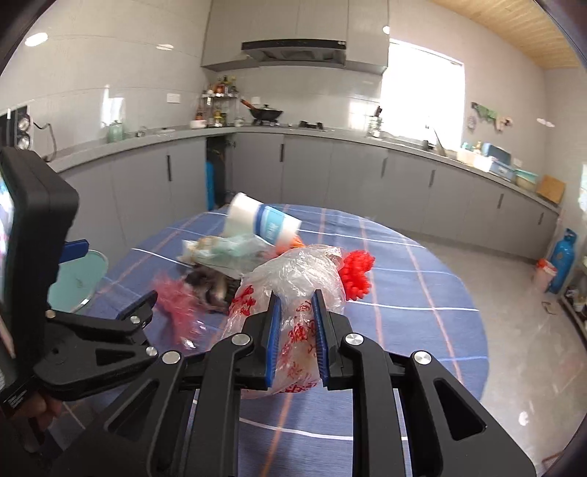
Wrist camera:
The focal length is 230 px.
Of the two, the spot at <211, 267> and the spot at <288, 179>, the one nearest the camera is the spot at <211, 267>.
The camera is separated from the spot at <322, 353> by 2.9 inches.
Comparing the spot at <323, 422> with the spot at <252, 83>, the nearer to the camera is the spot at <323, 422>.
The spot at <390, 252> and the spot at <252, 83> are 91.8 inches apart.
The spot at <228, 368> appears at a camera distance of 2.4 inches.
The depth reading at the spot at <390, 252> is 15.8 inches.
